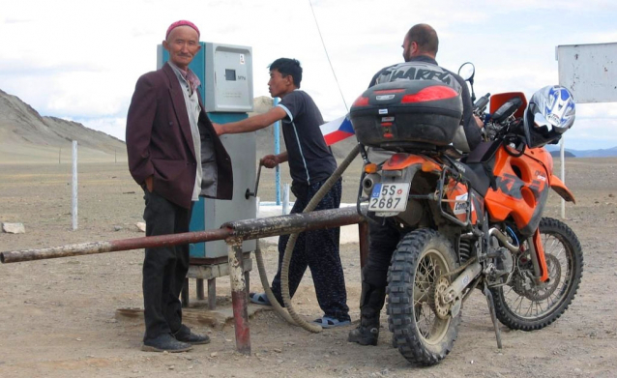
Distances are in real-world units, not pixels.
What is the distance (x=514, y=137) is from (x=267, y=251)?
4.79 meters

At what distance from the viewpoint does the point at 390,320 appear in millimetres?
4789

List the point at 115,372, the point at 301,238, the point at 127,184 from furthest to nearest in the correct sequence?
the point at 127,184 > the point at 301,238 > the point at 115,372

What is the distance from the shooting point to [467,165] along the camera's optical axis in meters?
5.41

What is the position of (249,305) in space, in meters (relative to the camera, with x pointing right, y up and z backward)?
(-0.45, -0.90, -6.89)

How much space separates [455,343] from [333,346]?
759 mm

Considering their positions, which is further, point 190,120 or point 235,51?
point 235,51

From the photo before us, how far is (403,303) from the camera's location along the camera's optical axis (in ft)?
15.6

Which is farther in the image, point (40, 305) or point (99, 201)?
point (99, 201)

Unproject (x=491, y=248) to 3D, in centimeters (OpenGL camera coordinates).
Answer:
(111, -36, -545)

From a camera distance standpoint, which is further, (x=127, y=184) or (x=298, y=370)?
(x=127, y=184)

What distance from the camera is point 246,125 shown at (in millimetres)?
6082

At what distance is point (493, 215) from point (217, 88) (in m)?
2.27

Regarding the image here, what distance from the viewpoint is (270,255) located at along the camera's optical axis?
9.84 m

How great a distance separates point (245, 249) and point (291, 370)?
2.01 m

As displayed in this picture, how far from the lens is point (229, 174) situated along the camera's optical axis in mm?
6035

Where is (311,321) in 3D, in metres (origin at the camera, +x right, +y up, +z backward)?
(0.02, -0.97, -6.57)

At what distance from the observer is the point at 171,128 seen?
5.41 meters

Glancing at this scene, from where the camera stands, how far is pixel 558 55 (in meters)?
14.0

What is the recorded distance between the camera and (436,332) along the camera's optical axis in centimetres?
512

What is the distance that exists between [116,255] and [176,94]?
483 cm

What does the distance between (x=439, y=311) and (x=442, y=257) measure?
12.2 inches

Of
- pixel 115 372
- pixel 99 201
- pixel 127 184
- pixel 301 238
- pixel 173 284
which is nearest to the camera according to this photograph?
pixel 115 372
